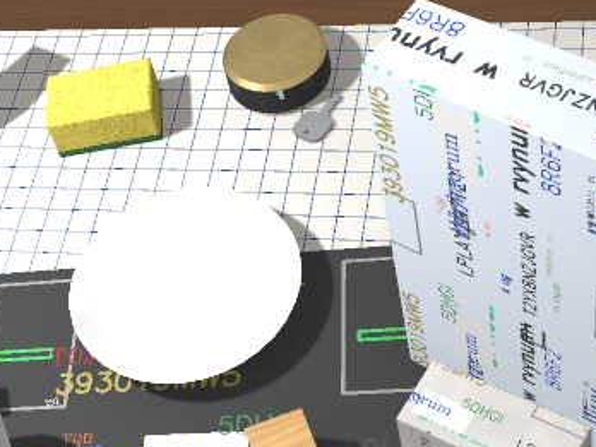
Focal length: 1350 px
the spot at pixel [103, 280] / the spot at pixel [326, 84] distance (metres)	0.25
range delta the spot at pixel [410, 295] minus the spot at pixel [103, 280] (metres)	-0.14
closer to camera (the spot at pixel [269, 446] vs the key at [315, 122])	spot at pixel [269, 446]
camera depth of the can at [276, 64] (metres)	1.08
